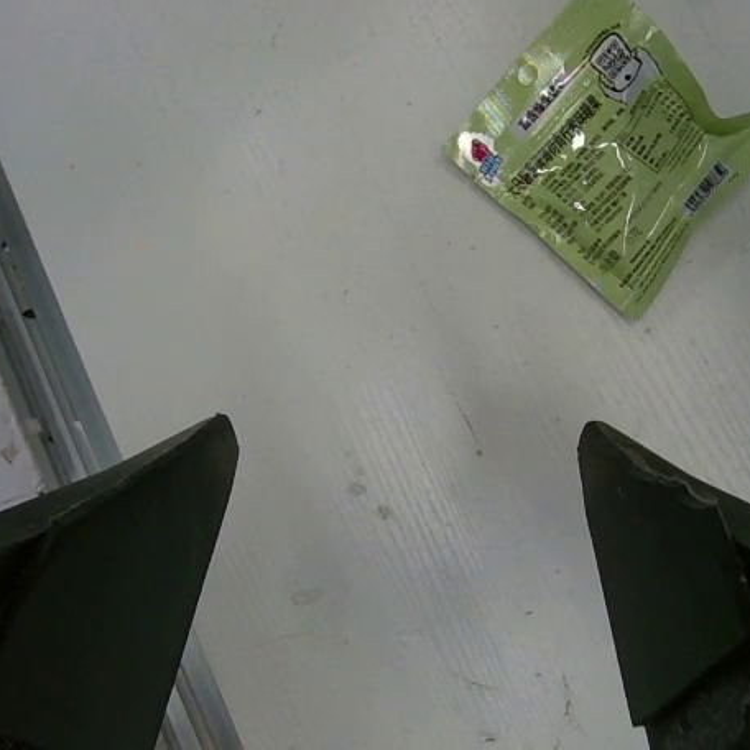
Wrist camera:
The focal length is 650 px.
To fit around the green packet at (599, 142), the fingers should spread 95 millimetres.
